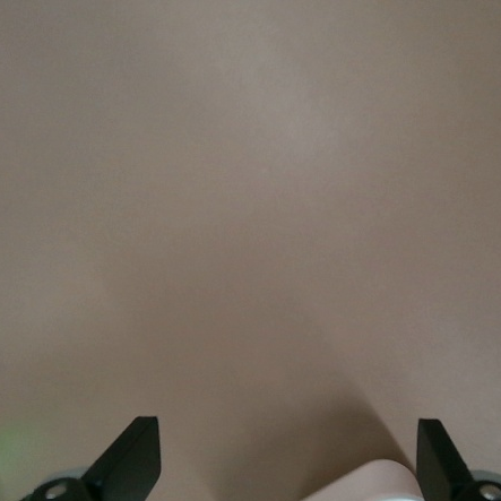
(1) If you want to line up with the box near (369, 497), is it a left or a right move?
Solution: right
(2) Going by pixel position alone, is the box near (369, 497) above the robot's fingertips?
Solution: no
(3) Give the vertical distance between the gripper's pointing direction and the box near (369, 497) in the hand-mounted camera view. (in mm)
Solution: down: 205
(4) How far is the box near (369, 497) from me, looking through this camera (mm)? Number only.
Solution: 475
